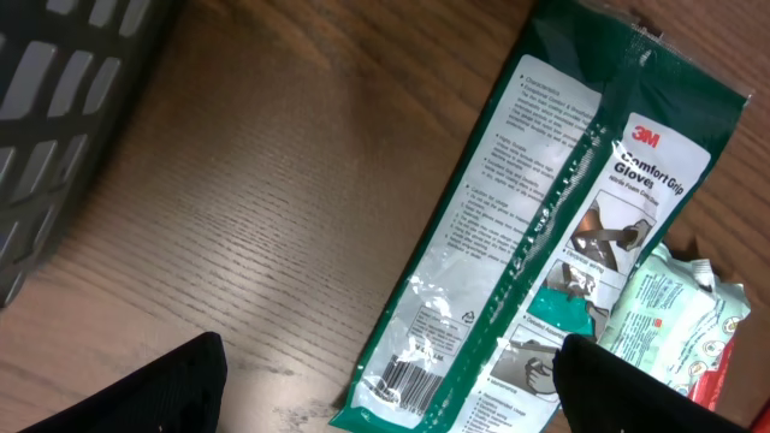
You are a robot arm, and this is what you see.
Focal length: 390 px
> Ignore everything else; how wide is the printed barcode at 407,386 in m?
about 0.04 meters
